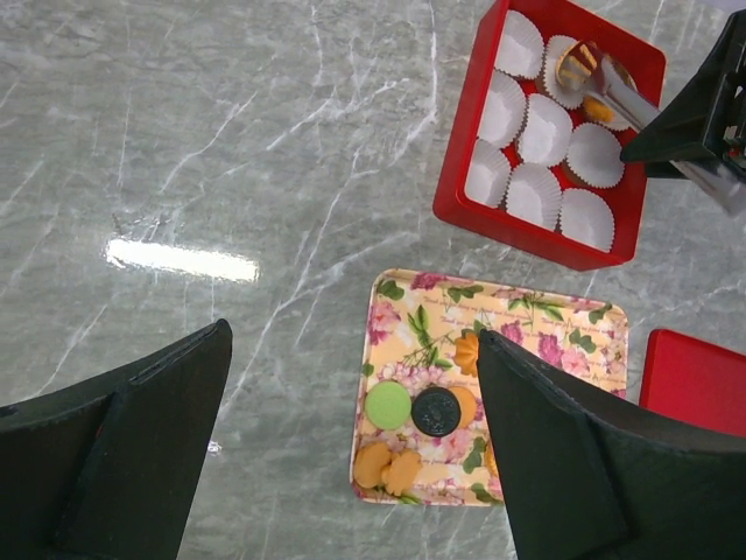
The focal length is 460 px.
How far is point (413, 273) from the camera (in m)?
0.44
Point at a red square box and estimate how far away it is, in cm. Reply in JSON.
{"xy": [555, 16], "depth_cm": 48.2}
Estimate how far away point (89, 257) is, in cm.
37.7
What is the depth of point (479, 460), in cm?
44.7
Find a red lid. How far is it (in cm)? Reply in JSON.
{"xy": [695, 378], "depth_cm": 53.5}
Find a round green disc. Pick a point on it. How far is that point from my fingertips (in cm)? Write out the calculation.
Where the fingertips would meet: at (353, 337), depth ≈ 14.9 cm
Round green disc: at (387, 401), depth ≈ 42.1 cm
Forward = object depth - fingertip depth = 42.1 - 14.9 = 27.2 cm
Right of the fingertips ≈ 2.1 cm
Down from the fingertips ≈ 9.2 cm
Distance = √(forward² + right² + down²) = √(27.2² + 2.1² + 9.2²) = 28.8 cm
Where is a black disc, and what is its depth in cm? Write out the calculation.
Location: (436, 411)
Edges: (436, 387), (436, 436)
Span in the image = 436 - 387 = 49 px
Physical span ≈ 4.5 cm
Depth = focal length × physical span / span in the image = 460 × 4.5 / 49 = 42.2 cm
